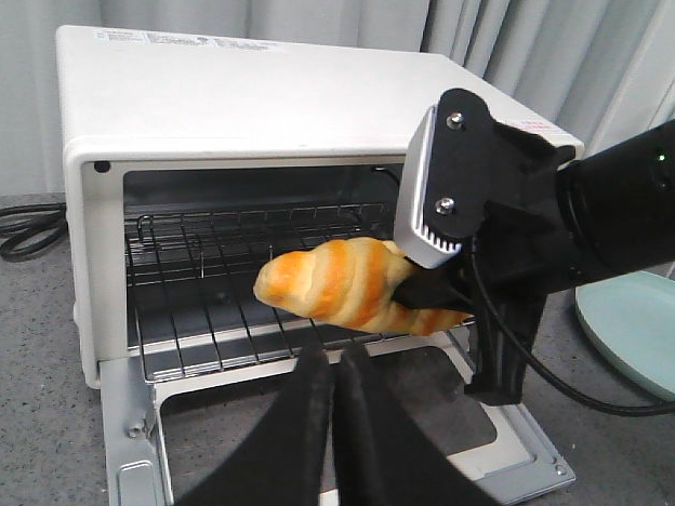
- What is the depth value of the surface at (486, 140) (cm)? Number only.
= 20.9
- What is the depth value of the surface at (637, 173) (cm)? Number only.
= 19.7
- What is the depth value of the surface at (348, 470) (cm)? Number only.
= 7.6
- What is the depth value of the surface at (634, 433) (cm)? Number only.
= 44.2
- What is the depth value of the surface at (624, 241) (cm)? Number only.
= 20.5
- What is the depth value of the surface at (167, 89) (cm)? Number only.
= 33.3
